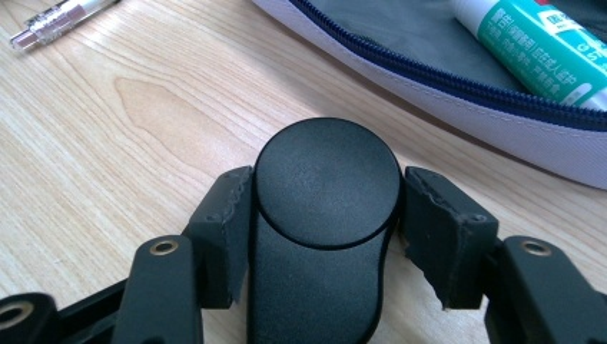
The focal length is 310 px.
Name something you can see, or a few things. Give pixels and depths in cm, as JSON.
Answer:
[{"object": "glue stick", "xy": [537, 46], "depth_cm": 12.0}, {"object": "pen", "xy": [56, 17], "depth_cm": 15.8}]

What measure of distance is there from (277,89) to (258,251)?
8.8 cm

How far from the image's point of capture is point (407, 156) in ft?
0.406

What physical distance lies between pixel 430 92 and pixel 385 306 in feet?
0.239

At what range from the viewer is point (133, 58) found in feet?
0.510

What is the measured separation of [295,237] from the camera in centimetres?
7.6

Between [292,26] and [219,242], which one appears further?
[292,26]

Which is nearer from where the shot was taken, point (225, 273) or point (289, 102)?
point (225, 273)

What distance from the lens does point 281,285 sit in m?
0.072

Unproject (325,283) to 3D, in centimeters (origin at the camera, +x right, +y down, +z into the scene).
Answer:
(0.5, 2.6, 7.2)

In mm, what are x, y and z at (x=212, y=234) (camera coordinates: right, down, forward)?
(-19, 13, 65)

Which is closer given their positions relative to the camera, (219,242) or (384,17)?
(219,242)

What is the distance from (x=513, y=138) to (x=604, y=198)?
4.4cm

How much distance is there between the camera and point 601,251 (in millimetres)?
104

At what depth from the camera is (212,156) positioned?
125 millimetres

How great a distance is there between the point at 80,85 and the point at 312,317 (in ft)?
0.494

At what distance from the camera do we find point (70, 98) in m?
0.141

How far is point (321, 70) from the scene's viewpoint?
15.0 centimetres
